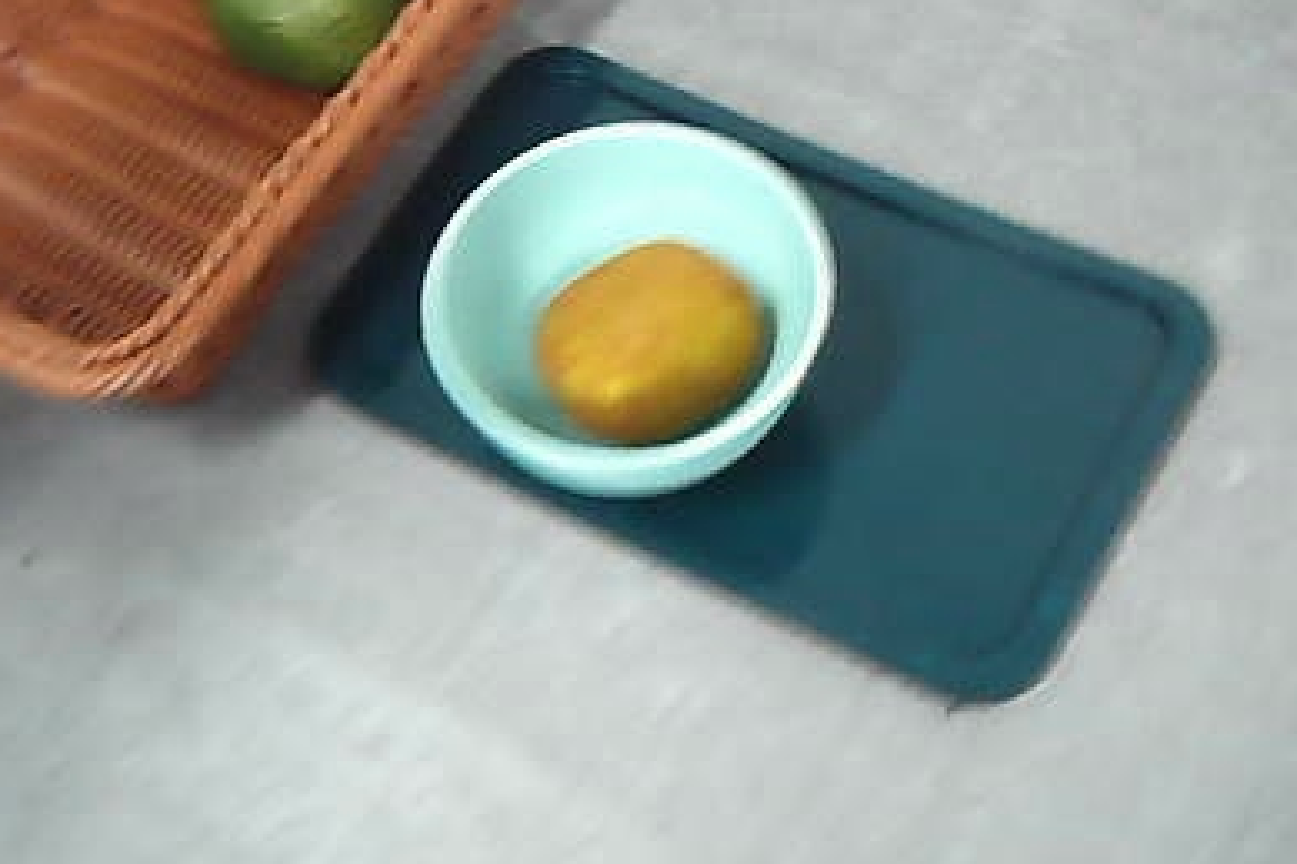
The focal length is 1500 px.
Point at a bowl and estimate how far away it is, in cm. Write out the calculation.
Pixel: (591, 195)
Endpoints: (537, 478), (708, 134)
Apparent span = sqrt((708 - 537)^2 + (478 - 134)^2) = 384 px
Actual span ≈ 12.1 cm
Depth = focal length * actual span / apparent span = 1500 * 12.1 / 384 = 47.3 cm
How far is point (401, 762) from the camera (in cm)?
45.9
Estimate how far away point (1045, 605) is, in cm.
45.2
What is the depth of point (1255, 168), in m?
0.508
